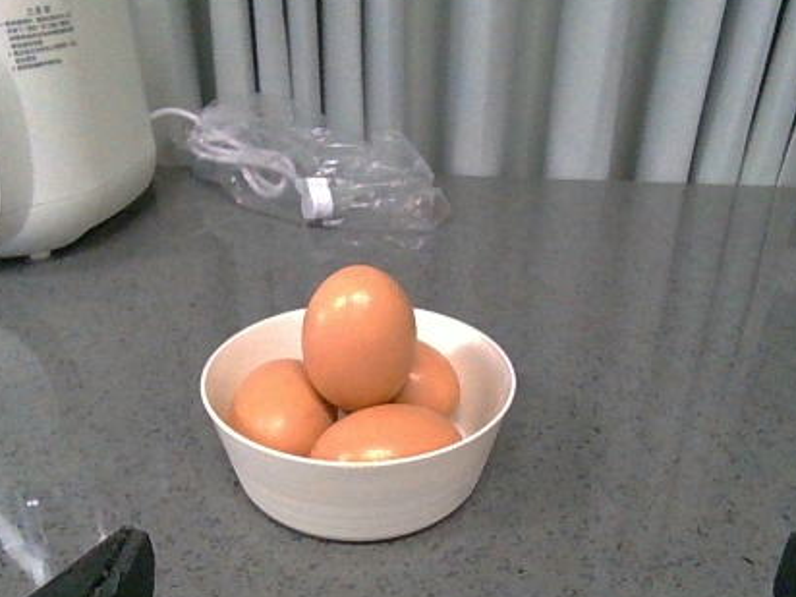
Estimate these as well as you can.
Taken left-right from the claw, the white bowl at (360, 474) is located 1.8 cm left.
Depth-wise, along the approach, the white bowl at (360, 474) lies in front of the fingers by 12.4 cm.
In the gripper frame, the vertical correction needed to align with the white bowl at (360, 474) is 8.0 cm down.
